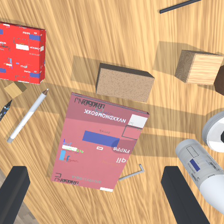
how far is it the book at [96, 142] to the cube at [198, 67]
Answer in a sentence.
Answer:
The book at [96, 142] and the cube at [198, 67] sit about 212 mm from each other.
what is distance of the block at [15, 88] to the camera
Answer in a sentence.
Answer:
The block at [15, 88] appears at a camera distance of 259 mm.
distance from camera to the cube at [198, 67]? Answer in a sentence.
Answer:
From the lens, the cube at [198, 67] is about 250 mm away.
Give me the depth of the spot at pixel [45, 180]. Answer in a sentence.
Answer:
In camera coordinates, the spot at pixel [45, 180] has a depth of 382 mm.
